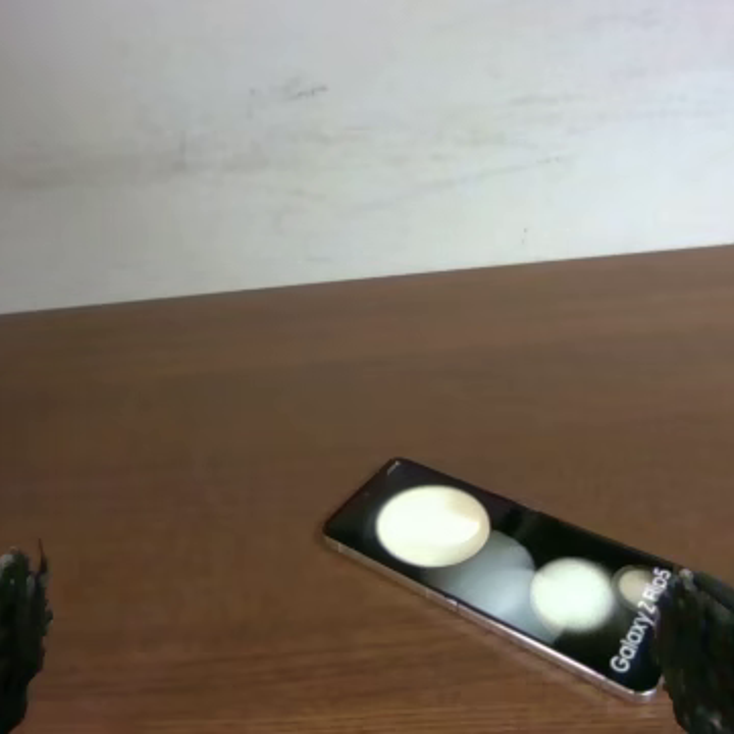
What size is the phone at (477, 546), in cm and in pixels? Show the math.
Physical span: about 15.8 cm
Endpoints: (361, 488), (651, 633)
Span in the image = sqrt((651 - 361)^2 + (633 - 488)^2) = 324 px
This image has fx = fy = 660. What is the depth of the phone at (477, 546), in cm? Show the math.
Distance from the camera = focal length * physical span / span in the image = 660 * 15.8 / 324 = 32.2 cm
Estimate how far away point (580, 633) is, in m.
0.276
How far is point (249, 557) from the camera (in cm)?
33.5
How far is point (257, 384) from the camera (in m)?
0.481
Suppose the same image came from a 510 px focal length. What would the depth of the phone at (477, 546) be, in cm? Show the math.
Distance from the camera = focal length * physical span / span in the image = 510 * 15.8 / 324 = 24.9 cm
